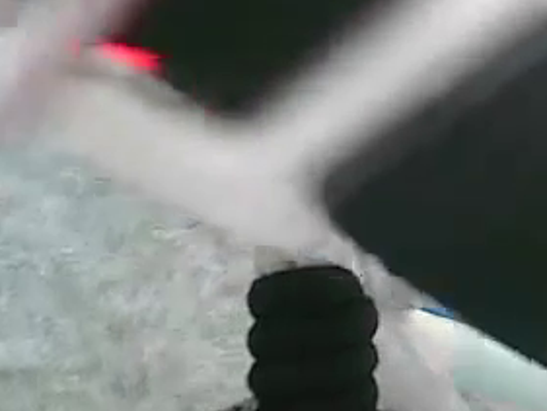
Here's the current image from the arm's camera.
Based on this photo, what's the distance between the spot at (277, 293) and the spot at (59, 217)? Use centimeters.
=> ~18.7 centimeters
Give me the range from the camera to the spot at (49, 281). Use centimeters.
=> ~28.5 centimeters
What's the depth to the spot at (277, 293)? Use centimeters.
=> ~13.1 centimeters
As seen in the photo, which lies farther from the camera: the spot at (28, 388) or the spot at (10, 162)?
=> the spot at (10, 162)
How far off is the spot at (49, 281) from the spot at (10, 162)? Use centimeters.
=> ~5.2 centimeters
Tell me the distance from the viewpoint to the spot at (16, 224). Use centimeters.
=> ~29.8 centimeters
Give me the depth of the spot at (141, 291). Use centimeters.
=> ~29.1 centimeters
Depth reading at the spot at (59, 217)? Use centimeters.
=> ~30.4 centimeters
